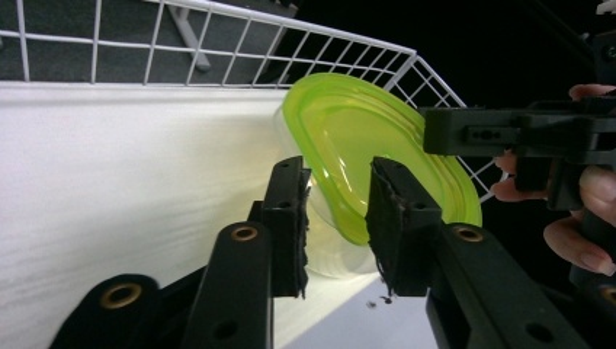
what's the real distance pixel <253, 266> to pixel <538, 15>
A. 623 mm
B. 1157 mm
B. 1157 mm
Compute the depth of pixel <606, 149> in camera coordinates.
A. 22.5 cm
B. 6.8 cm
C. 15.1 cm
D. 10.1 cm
C. 15.1 cm
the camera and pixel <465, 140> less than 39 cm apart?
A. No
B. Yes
B. Yes
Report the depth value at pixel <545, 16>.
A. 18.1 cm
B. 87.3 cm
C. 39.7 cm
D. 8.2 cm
B. 87.3 cm
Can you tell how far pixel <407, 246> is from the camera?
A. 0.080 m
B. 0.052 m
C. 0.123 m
A. 0.080 m
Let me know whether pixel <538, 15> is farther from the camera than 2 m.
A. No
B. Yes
A. No
